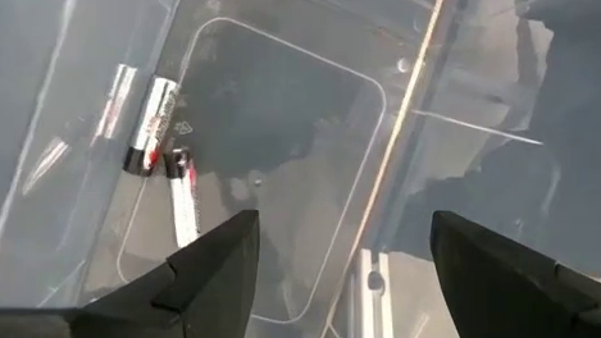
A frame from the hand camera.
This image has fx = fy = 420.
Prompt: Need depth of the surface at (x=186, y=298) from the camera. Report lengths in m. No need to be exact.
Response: 0.06

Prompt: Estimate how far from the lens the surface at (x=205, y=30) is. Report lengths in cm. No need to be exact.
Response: 23

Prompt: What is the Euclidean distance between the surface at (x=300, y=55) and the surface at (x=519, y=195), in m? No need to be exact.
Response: 0.20

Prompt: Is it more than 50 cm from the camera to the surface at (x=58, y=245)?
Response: no

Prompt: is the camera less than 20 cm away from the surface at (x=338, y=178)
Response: no

